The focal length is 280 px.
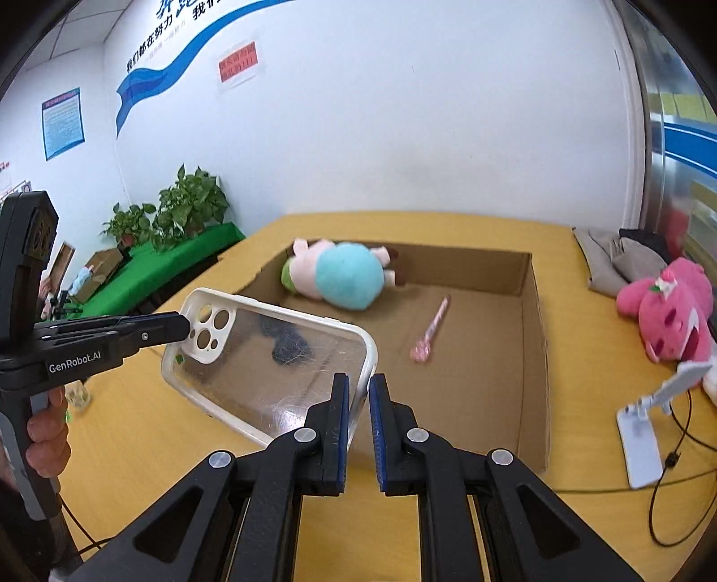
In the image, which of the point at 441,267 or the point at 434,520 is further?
the point at 441,267

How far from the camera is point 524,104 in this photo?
20.36 inches

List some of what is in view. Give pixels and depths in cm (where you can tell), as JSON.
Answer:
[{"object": "pink pen", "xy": [430, 334], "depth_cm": 36.9}, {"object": "phone case", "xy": [278, 358], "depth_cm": 14.6}, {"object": "white phone stand", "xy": [645, 430]}, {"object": "box", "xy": [533, 340], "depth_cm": 27.6}, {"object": "pink plush", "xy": [668, 314]}]

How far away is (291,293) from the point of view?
0.53 metres

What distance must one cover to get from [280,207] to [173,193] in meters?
0.59

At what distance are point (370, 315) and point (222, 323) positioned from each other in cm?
29.8

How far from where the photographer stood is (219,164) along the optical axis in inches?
42.48

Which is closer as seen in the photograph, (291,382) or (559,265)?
(291,382)

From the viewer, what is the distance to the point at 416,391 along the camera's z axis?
0.31 metres

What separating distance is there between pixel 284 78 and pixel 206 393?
3.605 feet

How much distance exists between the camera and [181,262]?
40.97 inches

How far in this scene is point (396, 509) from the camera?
205mm

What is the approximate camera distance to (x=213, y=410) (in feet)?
0.47

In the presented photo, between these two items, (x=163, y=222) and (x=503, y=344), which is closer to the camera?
(x=503, y=344)

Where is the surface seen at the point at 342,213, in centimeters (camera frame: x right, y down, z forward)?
(-4.5, -35.3, 98.2)

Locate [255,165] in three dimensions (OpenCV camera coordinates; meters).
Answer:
(-0.432, -0.623, 1.023)

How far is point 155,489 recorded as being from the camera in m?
0.22

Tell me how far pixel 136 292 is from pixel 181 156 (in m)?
0.83
